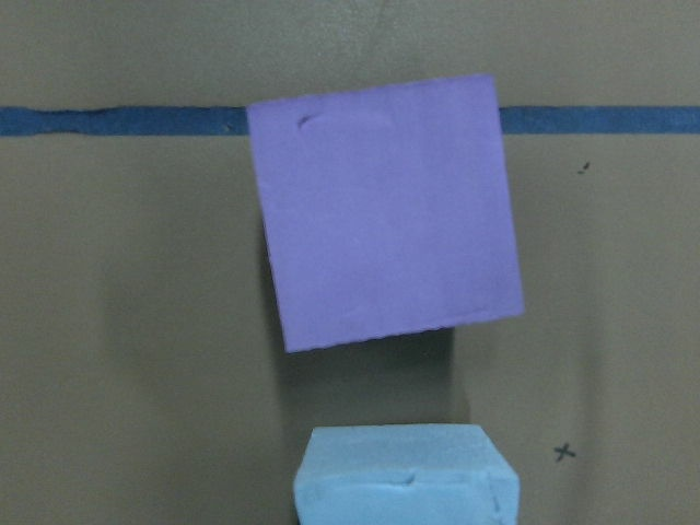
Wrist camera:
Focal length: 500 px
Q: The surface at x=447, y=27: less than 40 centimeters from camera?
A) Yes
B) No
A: A
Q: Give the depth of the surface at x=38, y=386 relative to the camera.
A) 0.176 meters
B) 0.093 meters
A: A
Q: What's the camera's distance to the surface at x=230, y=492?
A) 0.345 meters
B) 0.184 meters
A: B
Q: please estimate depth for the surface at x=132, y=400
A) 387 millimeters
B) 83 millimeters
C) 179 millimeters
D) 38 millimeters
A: C
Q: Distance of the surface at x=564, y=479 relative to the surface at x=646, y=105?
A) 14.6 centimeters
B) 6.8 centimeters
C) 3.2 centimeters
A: A
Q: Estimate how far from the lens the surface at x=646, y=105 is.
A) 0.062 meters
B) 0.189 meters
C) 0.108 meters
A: B
